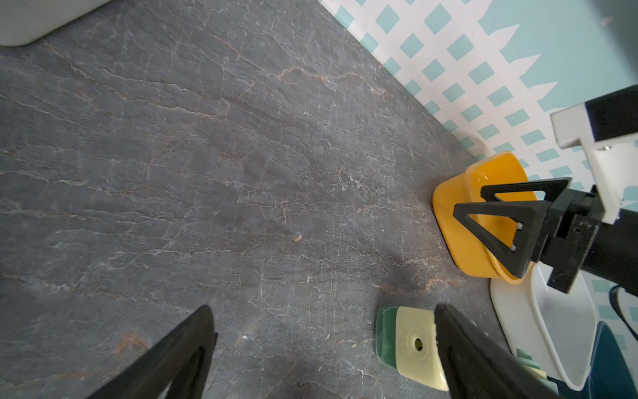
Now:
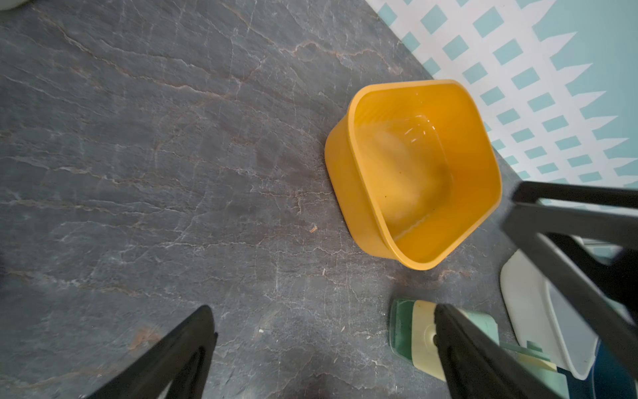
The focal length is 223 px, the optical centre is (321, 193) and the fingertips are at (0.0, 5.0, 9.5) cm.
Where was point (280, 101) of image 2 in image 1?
[267, 120]
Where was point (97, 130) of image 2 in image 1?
[95, 147]
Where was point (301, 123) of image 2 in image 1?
[287, 139]
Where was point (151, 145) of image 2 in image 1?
[144, 160]
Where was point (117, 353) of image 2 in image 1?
[101, 356]
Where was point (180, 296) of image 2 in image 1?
[166, 301]
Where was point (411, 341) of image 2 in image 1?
[395, 348]
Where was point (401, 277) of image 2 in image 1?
[387, 286]
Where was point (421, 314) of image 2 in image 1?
[403, 319]
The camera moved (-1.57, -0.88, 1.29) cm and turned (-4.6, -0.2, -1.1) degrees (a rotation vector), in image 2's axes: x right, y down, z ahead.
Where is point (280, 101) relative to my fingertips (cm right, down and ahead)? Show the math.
In image 1: (267, 120)
Lens distortion: small
Without the rotation = (267, 120) rotated by (4.6, 0.2, 1.1) degrees = (268, 99)
Shift in x = 268 − 280 = -12 px
Pixels from centre = 268 − 321 = -53 px
Depth = (focal length × move right − pixels from centre × move ahead) / shift = (223 × (-1.57) − (-53) × 1.29) / (-12) = (-350.11 − (-68.37)) / (-12) = -281.74 / (-12) = 23.5 cm
Right of the camera ≈ -4.3 cm
Down from the camera ≈ -9.1 cm
Offset = (right, down, depth) − fingertips = (-4.3, -9.1, 23.5) − (0.0, 5.0, 9.5) = (-4.3, -14.1, 14.0) cm
Between the fingers? no
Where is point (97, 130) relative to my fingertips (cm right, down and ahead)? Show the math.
In image 1: (95, 147)
Lens distortion: small
Without the rotation = (95, 147) rotated by (4.6, 0.2, 1.1) degrees = (93, 124)
Shift in y = 124 − 130 = -6 px, too small to triangulate
Depth ≈ 15.0 cm
Right of the camera ≈ -15.2 cm
Down from the camera ≈ -4.0 cm
Offset = (right, down, depth) − fingertips = (-15.2, -4.0, 15.0) − (0.0, 5.0, 9.5) = (-15.2, -9.0, 5.5) cm
Between the fingers? no
